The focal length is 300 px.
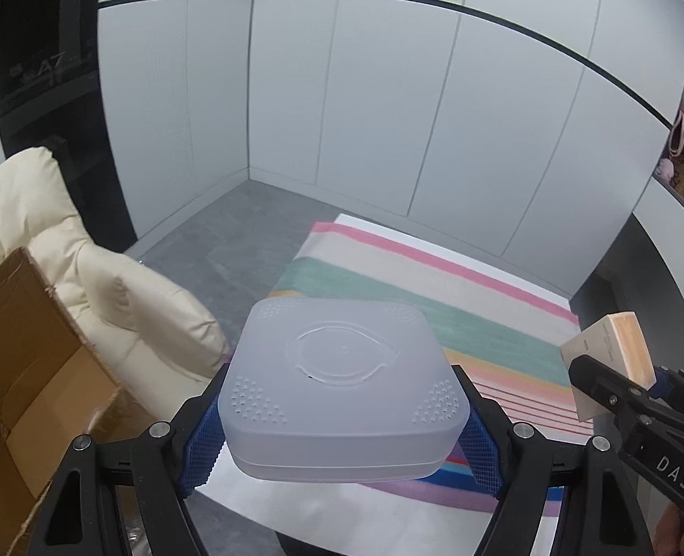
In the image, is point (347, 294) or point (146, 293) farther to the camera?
point (347, 294)

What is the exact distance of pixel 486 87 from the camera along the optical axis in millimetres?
816

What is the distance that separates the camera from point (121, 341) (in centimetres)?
38.3

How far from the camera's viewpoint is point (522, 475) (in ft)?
0.168

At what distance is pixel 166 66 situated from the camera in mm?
751

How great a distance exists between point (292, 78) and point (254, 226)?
2.305ft

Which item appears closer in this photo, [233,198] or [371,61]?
[371,61]

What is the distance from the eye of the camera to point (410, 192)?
1240mm

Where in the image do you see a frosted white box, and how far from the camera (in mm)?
[342, 389], 91 mm

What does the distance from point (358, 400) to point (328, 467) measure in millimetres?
26

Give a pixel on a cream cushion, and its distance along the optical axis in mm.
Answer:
[97, 291], 358 mm

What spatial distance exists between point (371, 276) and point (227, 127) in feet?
3.908

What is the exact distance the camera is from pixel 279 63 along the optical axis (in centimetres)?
107.0

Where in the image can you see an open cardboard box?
(10, 374)

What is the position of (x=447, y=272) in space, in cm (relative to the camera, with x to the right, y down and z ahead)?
(19.5, -1.1, 52.9)

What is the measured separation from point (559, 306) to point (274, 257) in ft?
3.235

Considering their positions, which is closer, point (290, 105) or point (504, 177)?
point (504, 177)

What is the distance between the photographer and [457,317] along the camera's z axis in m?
0.454

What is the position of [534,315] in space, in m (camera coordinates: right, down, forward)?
(0.367, 0.068, 0.482)

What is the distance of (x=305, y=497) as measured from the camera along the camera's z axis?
25.2 cm
